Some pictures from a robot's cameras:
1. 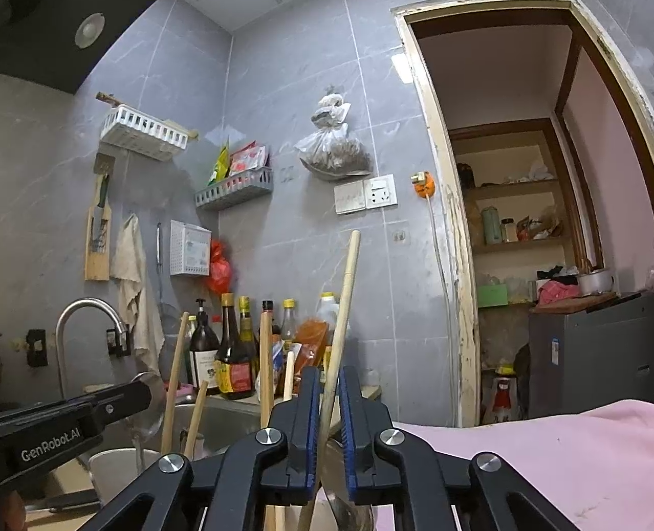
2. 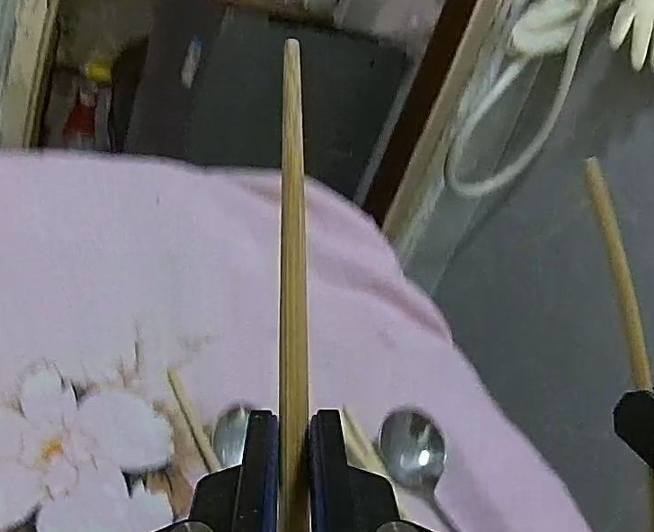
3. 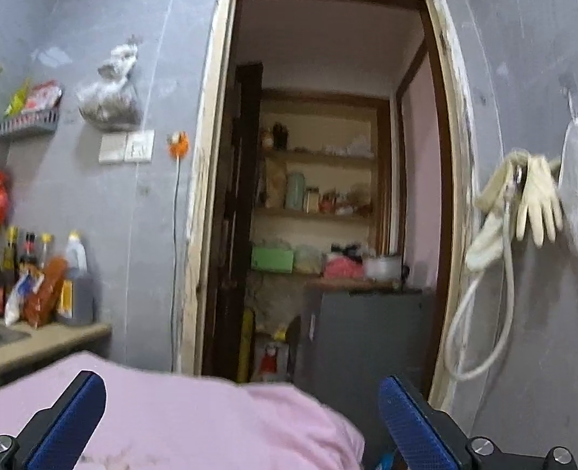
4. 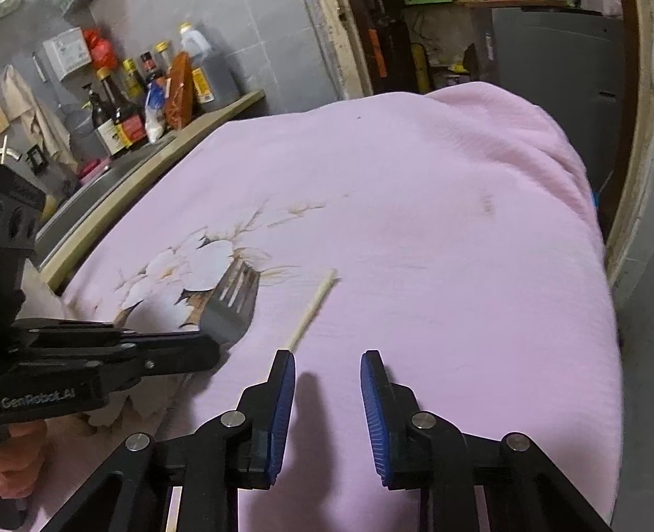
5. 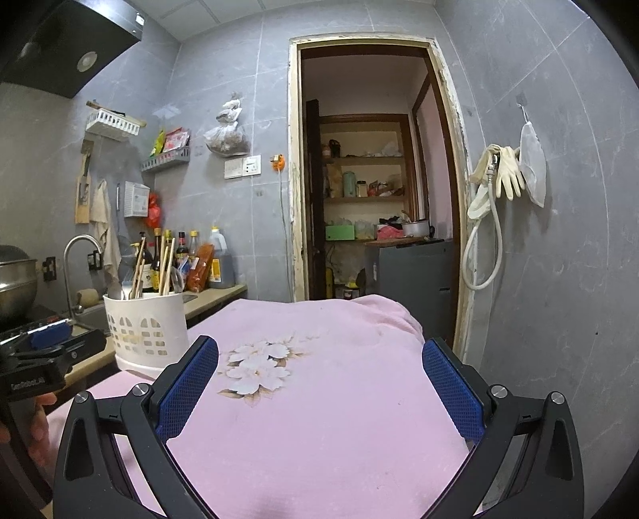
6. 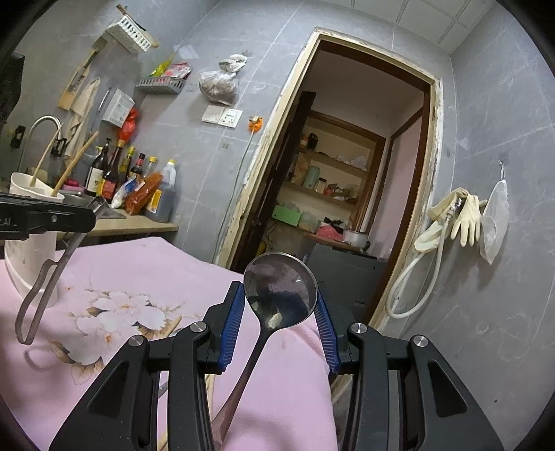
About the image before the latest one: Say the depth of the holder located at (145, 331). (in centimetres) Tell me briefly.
Close to 27.8 cm.
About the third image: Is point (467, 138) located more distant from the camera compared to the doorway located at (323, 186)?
No.
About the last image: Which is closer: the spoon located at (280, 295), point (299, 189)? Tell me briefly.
The spoon located at (280, 295) is closest.
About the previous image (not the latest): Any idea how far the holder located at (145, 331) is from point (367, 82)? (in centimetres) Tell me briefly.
I'd say 238.0 cm.
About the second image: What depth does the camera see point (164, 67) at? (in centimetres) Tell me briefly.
Roughly 128.5 cm.
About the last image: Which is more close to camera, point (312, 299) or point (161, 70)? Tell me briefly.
point (312, 299)
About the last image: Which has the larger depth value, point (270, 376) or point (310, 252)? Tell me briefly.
Point (310, 252) is the farther one.
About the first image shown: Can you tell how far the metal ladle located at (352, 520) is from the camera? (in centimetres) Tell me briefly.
The depth is 8.4 cm.
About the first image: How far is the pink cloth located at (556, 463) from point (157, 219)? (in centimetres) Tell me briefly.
104.5 cm or so.
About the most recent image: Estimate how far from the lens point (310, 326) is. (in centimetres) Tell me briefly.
Roughly 35.8 cm from the viewpoint.
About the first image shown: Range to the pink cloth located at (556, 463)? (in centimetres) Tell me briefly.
Around 23.5 cm.
